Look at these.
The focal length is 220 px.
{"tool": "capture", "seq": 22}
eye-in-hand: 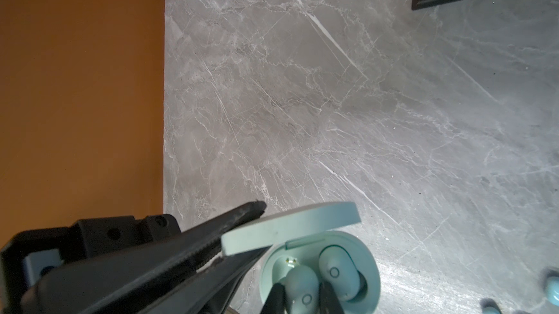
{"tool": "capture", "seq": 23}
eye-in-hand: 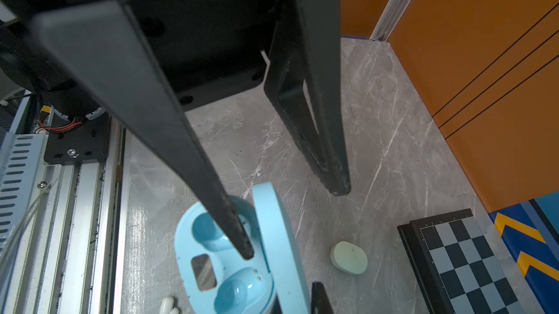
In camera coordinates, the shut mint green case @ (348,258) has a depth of 343 mm.
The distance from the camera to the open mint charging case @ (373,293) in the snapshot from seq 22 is 93 mm.
